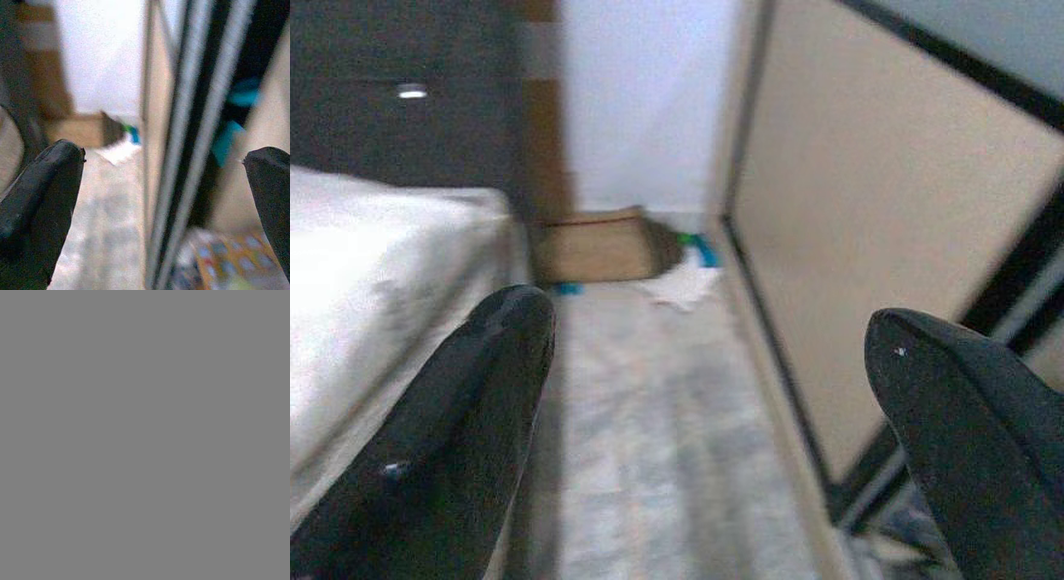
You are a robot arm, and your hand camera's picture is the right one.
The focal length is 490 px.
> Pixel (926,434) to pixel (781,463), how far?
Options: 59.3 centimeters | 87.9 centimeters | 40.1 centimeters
87.9 centimeters
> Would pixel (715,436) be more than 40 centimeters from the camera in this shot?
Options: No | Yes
Yes
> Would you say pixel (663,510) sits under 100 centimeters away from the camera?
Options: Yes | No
Yes
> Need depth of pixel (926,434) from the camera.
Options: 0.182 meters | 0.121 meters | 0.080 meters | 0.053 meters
0.080 meters
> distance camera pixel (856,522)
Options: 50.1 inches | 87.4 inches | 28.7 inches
28.7 inches
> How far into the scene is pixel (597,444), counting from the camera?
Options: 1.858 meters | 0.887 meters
0.887 meters
